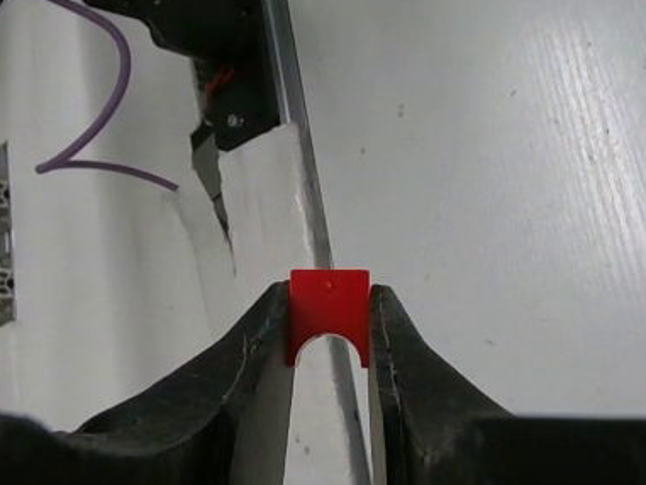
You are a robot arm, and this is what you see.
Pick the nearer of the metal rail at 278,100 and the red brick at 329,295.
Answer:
the red brick
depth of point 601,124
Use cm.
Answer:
35.2 centimetres
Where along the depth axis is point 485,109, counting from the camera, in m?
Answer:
0.402 metres
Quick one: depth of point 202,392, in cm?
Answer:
8.7 centimetres
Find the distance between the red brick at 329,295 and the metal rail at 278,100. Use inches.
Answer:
16.0 inches
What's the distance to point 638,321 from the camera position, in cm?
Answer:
33.2 centimetres
